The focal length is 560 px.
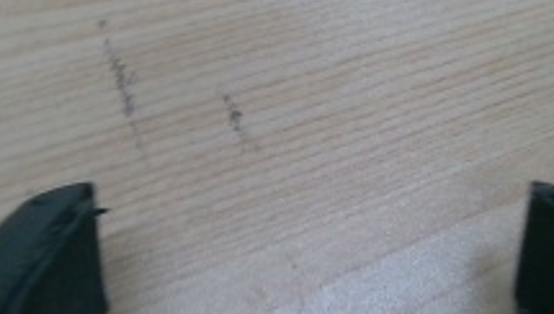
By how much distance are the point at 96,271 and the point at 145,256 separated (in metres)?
0.021

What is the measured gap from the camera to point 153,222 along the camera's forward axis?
0.108 m

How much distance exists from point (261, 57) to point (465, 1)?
5.3 centimetres

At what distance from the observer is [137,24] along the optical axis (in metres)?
0.134

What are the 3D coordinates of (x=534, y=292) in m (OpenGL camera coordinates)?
(0.041, -0.022, -0.090)

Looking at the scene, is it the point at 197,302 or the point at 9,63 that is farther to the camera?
the point at 9,63

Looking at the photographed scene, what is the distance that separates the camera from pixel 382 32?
13.5 cm

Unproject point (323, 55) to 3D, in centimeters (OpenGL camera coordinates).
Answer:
(1.1, 2.3, -13.1)

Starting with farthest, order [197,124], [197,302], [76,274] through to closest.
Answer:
[197,124] > [197,302] > [76,274]

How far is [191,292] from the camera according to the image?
0.101m

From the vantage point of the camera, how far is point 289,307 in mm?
100

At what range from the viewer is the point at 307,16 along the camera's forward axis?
137 millimetres

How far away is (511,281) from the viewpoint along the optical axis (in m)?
0.104

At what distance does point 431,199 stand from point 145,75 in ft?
0.223

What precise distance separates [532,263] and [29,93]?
106 mm

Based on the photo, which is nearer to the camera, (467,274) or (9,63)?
(467,274)

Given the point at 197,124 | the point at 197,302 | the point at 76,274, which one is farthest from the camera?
the point at 197,124

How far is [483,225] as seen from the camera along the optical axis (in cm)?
11.0

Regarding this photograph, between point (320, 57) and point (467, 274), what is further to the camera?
point (320, 57)

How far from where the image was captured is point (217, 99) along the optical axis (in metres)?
0.124

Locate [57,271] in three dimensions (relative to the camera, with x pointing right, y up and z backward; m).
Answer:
(-0.029, -0.015, -0.071)

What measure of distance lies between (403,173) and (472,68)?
0.111 ft
